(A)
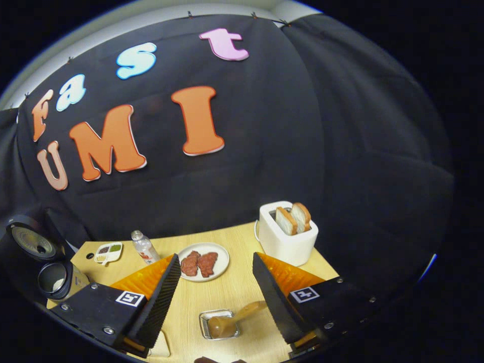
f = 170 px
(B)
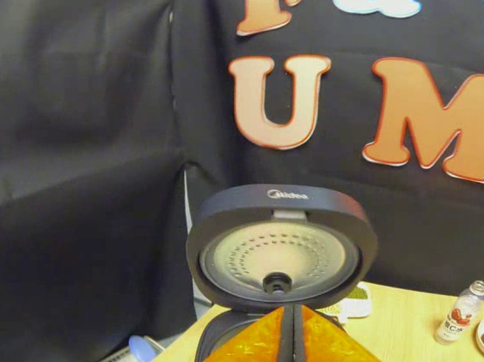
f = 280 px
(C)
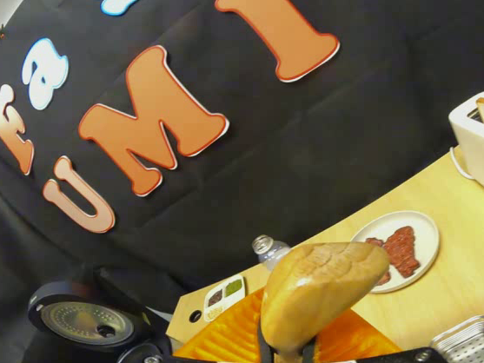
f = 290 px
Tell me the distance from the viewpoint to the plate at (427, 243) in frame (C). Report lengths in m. 0.401
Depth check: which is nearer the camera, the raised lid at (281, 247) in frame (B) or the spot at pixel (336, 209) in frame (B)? spot at pixel (336, 209) in frame (B)
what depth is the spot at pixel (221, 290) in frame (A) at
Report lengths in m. 0.376
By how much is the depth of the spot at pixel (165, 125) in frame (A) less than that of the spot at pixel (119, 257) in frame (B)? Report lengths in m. 0.293
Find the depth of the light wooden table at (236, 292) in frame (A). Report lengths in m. 0.365
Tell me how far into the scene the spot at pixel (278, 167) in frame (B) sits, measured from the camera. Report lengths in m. 0.808
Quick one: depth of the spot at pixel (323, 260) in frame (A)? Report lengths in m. 0.439
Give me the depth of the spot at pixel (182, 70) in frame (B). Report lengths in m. 0.925
